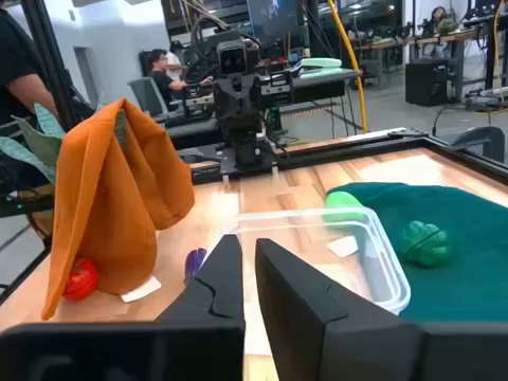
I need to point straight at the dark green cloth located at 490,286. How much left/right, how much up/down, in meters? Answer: Translate 0.250 meters to the right and 0.136 meters down.
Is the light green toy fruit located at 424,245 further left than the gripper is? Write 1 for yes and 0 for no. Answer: 0
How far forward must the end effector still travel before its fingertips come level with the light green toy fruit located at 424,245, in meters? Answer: 0.217 meters ahead.
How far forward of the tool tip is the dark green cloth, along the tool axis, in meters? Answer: Still 0.170 meters.
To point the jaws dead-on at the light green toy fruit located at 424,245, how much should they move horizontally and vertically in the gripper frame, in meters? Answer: The sideways and vertical offset from the gripper's axis to the light green toy fruit located at 424,245 is 0.213 meters to the right and 0.119 meters down.
